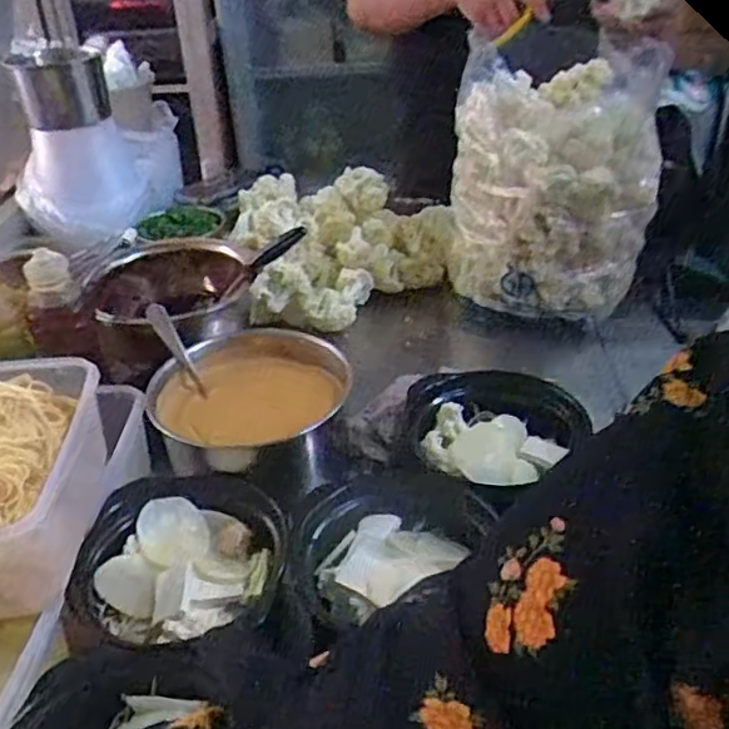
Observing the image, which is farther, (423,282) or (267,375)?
(423,282)

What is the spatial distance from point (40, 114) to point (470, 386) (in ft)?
2.371

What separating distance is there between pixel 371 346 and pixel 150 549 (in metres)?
0.473

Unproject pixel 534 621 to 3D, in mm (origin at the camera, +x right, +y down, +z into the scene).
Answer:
(48, 73, 211)

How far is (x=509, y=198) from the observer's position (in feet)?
3.044

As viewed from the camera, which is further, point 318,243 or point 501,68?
point 318,243

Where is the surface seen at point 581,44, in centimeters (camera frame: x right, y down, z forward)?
(28.6, -42.2, 98.7)

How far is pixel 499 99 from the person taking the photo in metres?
0.938

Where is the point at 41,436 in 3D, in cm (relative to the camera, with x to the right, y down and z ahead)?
(-25.8, 5.8, 59.9)

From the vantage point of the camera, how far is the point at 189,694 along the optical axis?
20.71 inches

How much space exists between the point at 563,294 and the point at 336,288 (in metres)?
0.306

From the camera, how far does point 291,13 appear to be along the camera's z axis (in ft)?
6.577

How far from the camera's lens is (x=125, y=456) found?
0.716 m

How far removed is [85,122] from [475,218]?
22.91 inches

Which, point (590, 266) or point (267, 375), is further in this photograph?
point (590, 266)

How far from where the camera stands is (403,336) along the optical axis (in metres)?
1.047

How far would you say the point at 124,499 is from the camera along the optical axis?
0.665 m

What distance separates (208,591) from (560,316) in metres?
0.596

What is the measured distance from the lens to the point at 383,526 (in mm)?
654

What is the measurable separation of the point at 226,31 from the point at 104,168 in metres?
1.254

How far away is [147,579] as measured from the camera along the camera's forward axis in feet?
2.093

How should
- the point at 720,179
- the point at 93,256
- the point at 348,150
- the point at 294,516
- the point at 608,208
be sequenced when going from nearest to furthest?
1. the point at 294,516
2. the point at 608,208
3. the point at 93,256
4. the point at 720,179
5. the point at 348,150

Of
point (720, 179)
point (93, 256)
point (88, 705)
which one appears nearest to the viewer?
point (88, 705)
